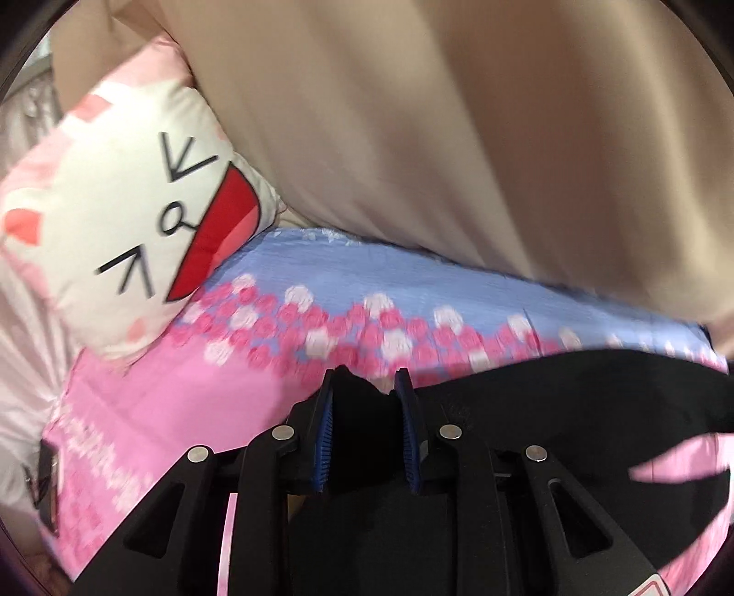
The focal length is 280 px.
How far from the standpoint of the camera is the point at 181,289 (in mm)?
302

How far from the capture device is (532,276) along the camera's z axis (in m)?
0.368

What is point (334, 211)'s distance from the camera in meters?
0.368

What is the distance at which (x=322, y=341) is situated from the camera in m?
0.326

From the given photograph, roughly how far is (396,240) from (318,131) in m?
0.185

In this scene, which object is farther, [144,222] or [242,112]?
[242,112]

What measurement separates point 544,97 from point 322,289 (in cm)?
33.2

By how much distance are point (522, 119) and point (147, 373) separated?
1.628 ft

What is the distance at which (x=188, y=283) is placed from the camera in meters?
0.307

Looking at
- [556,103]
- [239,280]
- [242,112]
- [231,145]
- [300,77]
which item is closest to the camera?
[556,103]

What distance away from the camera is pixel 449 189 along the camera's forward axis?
277 millimetres

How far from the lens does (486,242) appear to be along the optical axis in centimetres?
33.1

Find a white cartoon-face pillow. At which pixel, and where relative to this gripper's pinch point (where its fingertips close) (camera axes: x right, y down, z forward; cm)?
(138, 220), offset (-23.9, -12.6, 8.3)

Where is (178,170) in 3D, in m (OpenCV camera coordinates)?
(-0.206, -0.149, 0.231)

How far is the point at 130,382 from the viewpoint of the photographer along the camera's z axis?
271 millimetres

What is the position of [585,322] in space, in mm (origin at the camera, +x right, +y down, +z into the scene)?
(334, 21, 346)

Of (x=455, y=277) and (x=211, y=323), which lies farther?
(x=455, y=277)

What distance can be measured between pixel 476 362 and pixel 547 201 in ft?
0.652

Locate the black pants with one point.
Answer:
(574, 404)
